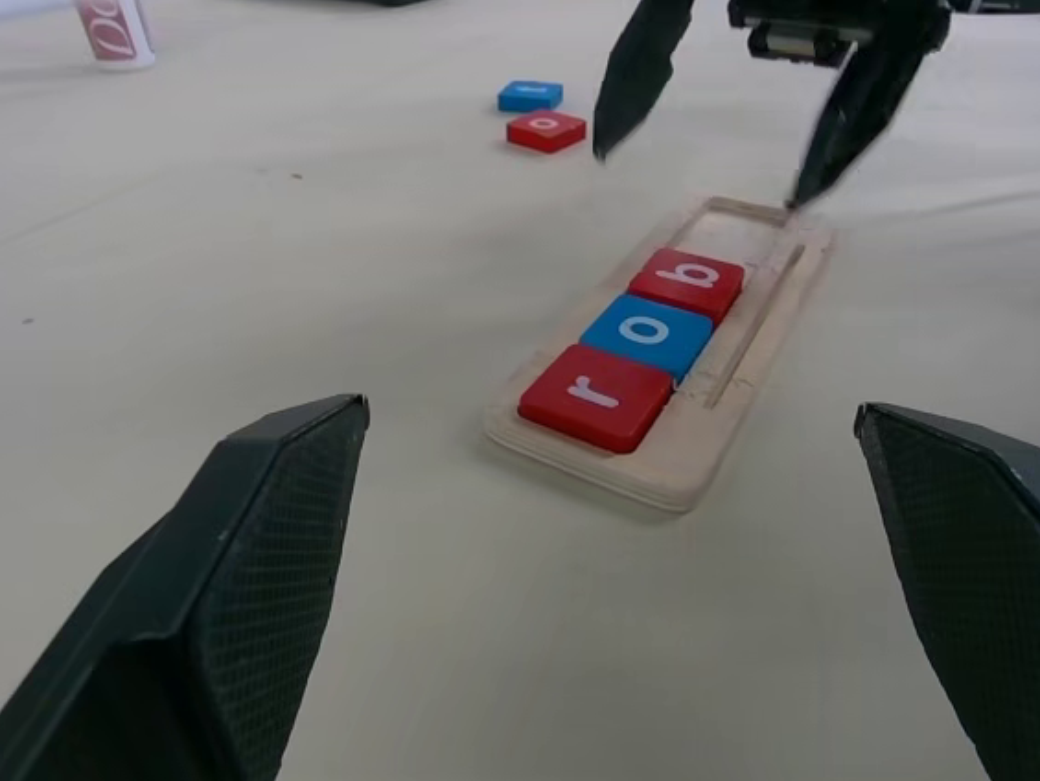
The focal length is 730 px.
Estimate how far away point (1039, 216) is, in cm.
31.3
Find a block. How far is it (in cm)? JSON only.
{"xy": [602, 398], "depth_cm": 19.3}
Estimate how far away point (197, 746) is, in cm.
6.1
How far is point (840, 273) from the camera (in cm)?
27.2
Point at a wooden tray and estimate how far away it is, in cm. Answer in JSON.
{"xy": [781, 251], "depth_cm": 27.7}
